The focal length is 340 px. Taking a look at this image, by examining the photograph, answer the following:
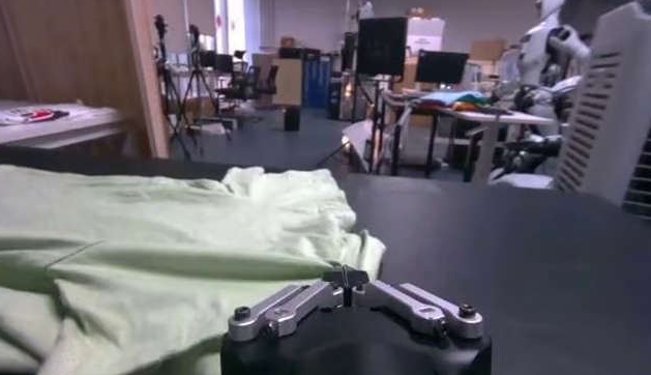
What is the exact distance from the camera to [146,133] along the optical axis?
3.948 feet

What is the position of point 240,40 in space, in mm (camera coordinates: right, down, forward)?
(-1635, -2816, 6594)

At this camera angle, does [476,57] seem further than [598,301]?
Yes

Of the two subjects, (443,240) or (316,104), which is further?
(316,104)

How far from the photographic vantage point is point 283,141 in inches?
178.36

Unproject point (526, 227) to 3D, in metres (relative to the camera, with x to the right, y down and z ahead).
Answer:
(0.237, 0.047, 0.398)

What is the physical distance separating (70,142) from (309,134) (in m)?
4.173

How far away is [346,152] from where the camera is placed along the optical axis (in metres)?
3.814

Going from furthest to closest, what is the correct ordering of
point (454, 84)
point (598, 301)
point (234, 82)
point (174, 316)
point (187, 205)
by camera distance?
point (234, 82) → point (454, 84) → point (187, 205) → point (598, 301) → point (174, 316)

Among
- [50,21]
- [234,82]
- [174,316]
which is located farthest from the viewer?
[234,82]

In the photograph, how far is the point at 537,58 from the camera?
2264mm

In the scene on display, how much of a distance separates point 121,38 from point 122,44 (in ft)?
0.062

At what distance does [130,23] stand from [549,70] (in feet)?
8.111

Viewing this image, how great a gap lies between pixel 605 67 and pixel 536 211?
0.807m

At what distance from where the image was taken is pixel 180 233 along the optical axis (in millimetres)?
332

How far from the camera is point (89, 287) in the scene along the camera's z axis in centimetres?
23.7

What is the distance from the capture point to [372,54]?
2095 mm

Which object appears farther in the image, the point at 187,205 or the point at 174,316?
the point at 187,205

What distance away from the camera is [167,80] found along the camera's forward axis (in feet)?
12.325

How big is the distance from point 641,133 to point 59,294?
113.9cm

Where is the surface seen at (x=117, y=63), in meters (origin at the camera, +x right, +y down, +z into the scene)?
(-0.851, -0.505, 1.394)

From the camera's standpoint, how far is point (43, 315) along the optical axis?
22.0 centimetres

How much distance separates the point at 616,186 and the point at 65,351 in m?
1.136
